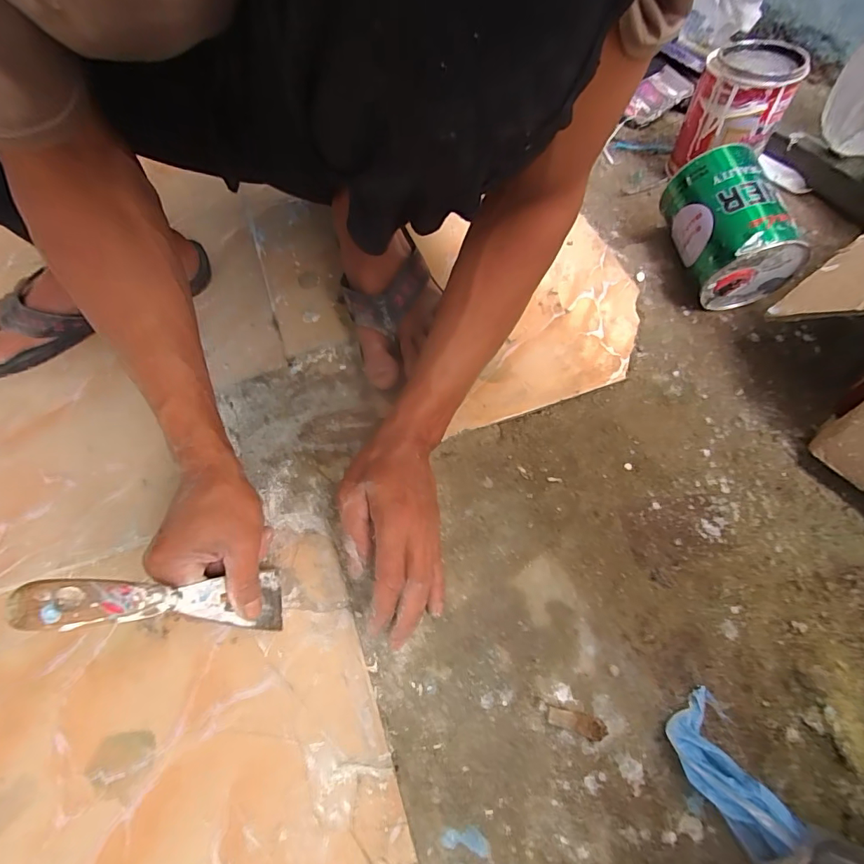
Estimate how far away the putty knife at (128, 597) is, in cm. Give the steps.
Opposite edges: (7, 600), (282, 598)
Physical span across the view: about 18.6 cm
Apparent span = sqrt((282 - 7)^2 + (600 - 598)^2) = 275 px
Focal length: about 450 px
Depth = focal length * physical span / apparent span = 450 * 18.6 / 275 = 30.4 cm
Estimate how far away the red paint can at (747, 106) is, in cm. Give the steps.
Opposite edges: (667, 173), (808, 54)
Physical span across the view: about 23.3 cm
Apparent span = sqrt((808 - 667)^2 + (173 - 54)^2) = 185 px
Depth = focal length * physical span / apparent span = 450 * 23.3 / 185 = 56.7 cm
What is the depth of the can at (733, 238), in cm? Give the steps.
Opposite edges: (688, 161), (766, 295)
Physical span across the view: about 17.4 cm
Apparent span = sqrt((766 - 688)^2 + (295 - 161)^2) = 155 px
Depth = focal length * physical span / apparent span = 450 * 17.4 / 155 = 50.5 cm
